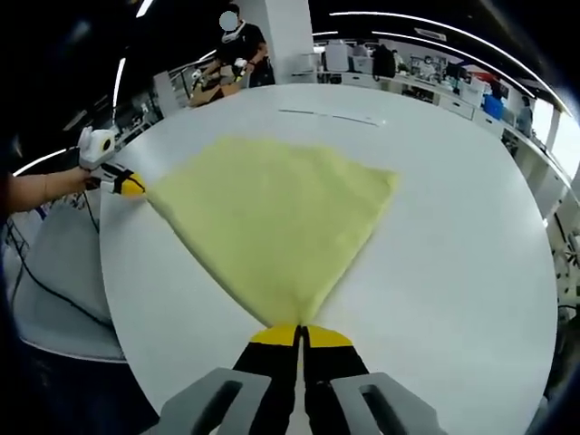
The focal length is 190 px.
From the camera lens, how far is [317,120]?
1.268 feet

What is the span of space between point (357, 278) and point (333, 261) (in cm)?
2.2

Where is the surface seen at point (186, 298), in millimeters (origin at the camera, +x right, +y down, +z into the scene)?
(-101, 58, 147)

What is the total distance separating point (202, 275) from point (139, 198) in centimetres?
28.4

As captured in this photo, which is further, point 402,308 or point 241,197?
point 241,197

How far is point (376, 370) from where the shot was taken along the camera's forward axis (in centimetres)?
9.5

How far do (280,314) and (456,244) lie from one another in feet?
0.56

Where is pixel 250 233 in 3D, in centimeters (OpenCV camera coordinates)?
(-4.6, -0.1, 18.4)

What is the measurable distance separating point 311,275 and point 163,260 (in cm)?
16.5

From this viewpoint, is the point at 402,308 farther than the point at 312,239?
No

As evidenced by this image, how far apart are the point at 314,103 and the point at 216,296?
1.908 feet

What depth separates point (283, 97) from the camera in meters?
0.61

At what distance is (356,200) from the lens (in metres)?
0.18

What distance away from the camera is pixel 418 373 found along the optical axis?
0.09 m

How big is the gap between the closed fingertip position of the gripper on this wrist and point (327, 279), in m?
0.03

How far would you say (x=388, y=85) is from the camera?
166.1 cm

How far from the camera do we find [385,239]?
15.5 centimetres

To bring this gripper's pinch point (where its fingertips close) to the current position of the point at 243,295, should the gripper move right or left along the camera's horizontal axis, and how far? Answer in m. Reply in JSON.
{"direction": "left", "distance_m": 0.055}

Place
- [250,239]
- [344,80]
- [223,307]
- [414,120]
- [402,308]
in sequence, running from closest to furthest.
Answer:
[402,308] < [223,307] < [250,239] < [414,120] < [344,80]

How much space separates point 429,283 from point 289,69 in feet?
10.13

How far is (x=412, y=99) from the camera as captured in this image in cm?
58.4

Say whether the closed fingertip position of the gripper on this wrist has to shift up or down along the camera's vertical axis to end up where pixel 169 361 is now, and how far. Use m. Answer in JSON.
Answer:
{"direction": "down", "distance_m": 0.054}

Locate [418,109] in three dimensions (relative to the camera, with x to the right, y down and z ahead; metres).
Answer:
(0.417, -0.435, 0.462)

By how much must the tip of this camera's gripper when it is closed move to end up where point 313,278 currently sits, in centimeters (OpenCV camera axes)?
(0.0, -2.3, 1.1)

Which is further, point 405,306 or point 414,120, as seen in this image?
point 414,120

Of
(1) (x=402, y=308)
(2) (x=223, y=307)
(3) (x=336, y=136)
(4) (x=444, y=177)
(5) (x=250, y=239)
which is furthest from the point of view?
(3) (x=336, y=136)

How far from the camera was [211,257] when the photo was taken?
17.2 cm
